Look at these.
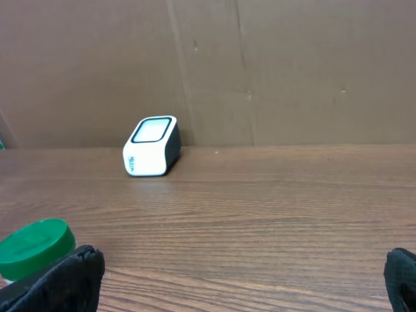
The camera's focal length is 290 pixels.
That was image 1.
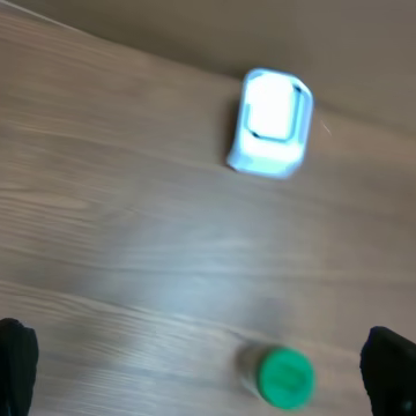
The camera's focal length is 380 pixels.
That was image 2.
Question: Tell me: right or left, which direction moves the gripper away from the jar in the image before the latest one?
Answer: Right

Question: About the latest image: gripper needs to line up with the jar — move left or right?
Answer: Right

